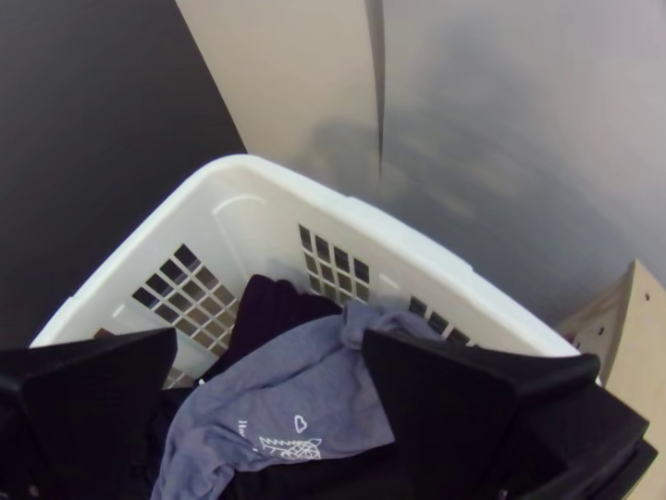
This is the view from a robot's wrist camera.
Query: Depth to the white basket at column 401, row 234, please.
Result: The depth is 8.7 in.
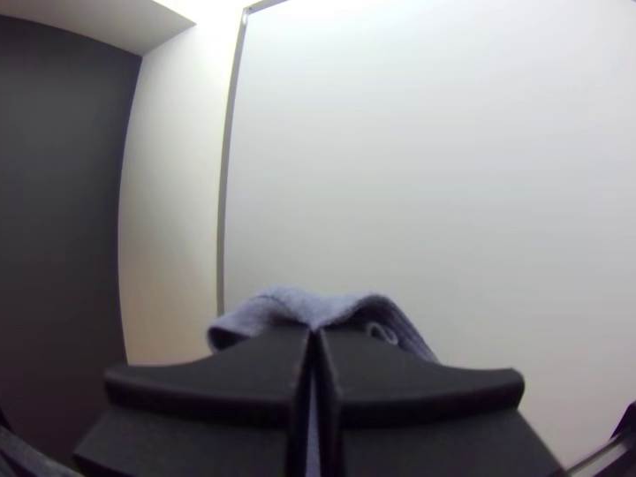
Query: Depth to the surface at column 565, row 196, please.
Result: The depth is 14.7 in.
